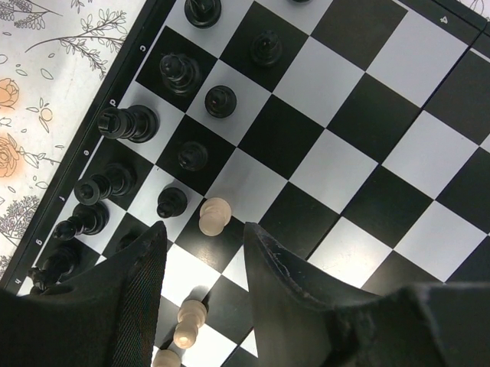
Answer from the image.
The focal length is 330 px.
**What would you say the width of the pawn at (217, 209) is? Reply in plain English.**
Close to 1.5 centimeters.

